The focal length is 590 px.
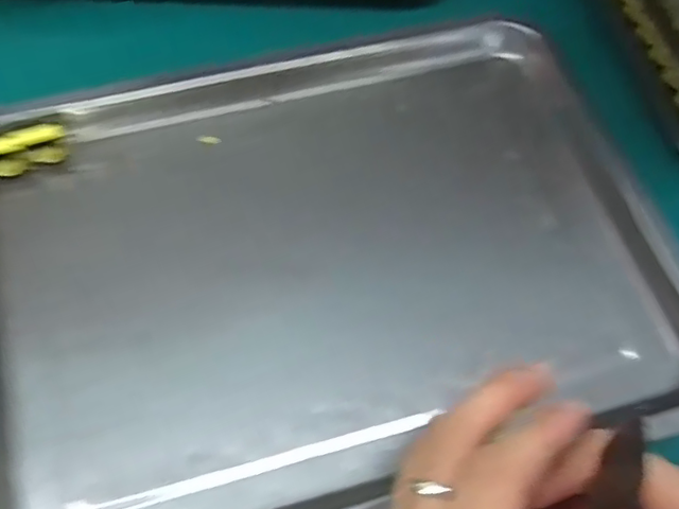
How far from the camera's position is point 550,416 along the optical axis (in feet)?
0.677

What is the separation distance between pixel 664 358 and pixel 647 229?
75mm

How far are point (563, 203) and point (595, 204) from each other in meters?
0.018

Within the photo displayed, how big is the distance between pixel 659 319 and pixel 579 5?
24.4cm

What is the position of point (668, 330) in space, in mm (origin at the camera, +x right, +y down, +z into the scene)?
(180, 44, 328)

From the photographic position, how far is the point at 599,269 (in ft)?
1.150

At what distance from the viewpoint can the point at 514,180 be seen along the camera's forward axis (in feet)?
1.257

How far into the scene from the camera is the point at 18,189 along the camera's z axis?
35.6cm

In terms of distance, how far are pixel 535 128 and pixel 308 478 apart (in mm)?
260

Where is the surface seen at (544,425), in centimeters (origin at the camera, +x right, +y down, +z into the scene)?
(7.1, 6.0, 20.2)

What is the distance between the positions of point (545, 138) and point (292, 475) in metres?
0.260

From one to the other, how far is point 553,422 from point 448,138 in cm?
23.5

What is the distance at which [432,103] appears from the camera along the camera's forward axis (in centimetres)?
41.1

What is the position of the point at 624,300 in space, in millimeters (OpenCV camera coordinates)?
(161, 28, 341)

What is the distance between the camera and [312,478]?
0.284 m

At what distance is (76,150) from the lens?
0.378m

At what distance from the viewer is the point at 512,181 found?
38.3 centimetres

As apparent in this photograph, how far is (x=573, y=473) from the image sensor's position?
0.663 feet

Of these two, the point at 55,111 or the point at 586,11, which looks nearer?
the point at 55,111

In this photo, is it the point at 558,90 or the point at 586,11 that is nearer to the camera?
the point at 558,90
